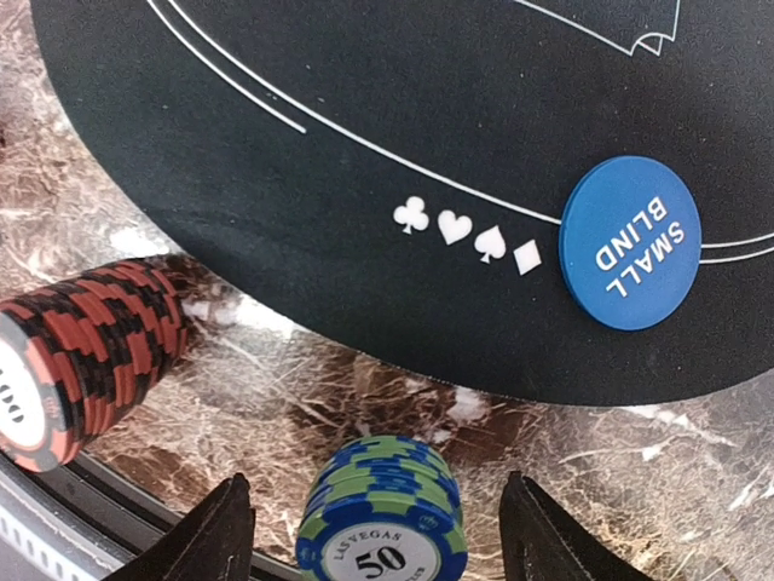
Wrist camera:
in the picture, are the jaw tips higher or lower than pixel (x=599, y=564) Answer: higher
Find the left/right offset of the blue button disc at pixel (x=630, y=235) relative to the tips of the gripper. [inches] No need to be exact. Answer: 3 in right
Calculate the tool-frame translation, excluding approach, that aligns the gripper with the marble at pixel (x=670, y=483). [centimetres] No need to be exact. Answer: 11 cm right and 3 cm down
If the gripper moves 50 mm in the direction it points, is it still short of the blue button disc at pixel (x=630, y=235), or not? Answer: no
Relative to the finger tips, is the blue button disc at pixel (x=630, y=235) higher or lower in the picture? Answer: higher
